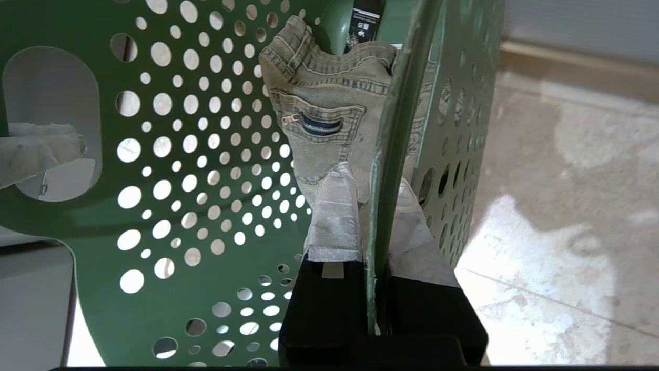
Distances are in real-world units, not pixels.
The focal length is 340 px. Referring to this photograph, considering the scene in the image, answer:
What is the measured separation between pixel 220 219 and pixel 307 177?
10.9cm

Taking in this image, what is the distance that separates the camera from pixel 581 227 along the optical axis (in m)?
0.59

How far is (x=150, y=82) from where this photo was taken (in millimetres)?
255

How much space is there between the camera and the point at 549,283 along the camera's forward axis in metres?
0.60

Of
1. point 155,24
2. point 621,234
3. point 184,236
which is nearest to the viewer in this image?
point 155,24

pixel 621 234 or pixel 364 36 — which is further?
pixel 621 234

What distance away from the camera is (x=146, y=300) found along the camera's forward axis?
0.28m

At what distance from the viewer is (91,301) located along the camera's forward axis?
24.5 centimetres

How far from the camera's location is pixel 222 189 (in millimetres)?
338

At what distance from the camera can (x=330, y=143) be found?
0.37 meters

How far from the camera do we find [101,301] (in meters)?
0.25

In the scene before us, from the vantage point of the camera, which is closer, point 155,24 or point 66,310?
point 155,24

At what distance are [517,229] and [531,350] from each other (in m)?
0.22

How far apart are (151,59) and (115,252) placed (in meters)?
0.15

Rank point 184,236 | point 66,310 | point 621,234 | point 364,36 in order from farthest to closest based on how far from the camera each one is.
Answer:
point 66,310 → point 621,234 → point 364,36 → point 184,236

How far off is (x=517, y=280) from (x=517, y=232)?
0.09 metres

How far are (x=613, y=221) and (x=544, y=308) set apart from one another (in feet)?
0.63

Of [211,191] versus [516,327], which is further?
[516,327]

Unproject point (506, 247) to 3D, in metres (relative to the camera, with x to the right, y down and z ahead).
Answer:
(0.329, 0.116, 0.623)

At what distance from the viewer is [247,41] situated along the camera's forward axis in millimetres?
328

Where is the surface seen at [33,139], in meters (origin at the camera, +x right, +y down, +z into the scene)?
(-0.169, -0.026, 0.192)

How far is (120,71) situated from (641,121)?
75.2 centimetres

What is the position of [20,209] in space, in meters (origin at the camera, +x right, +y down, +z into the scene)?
(-0.190, 0.015, 0.206)
